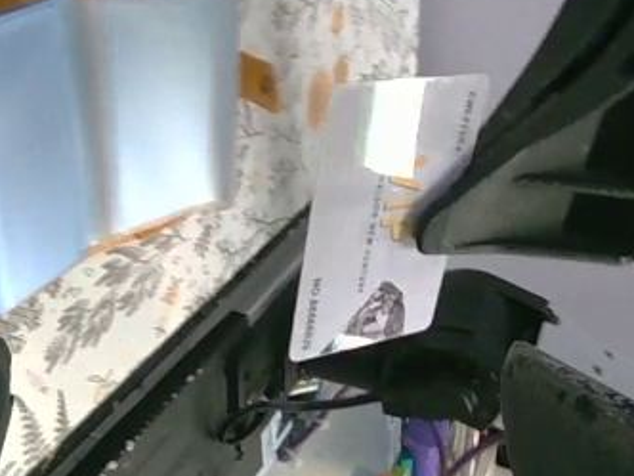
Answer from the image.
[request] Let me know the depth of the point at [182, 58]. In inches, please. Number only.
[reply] 12.2
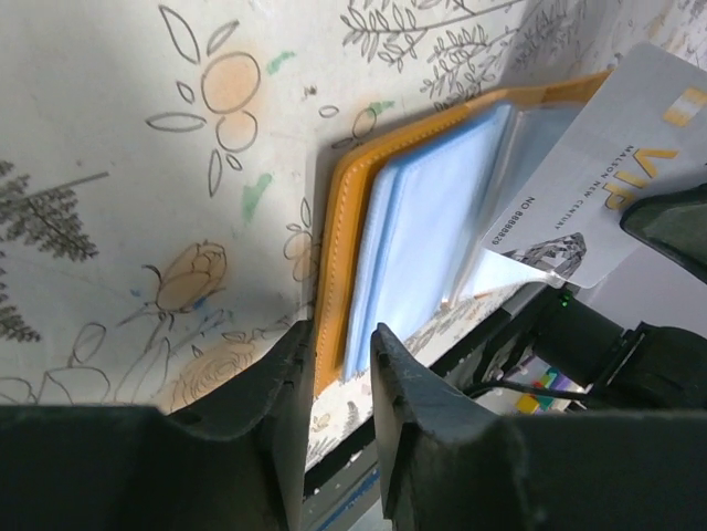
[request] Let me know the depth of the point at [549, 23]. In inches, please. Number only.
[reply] 6.6
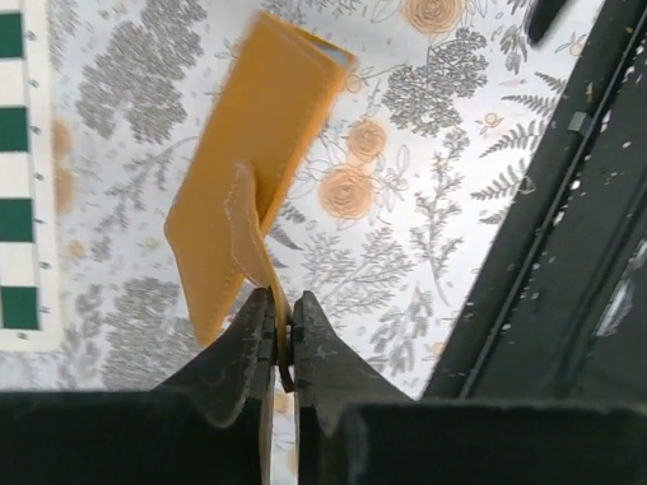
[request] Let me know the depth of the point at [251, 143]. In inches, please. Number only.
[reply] 7.1
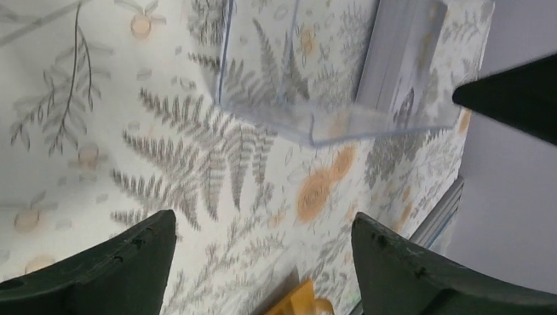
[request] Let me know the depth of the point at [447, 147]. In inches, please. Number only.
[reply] 20.8
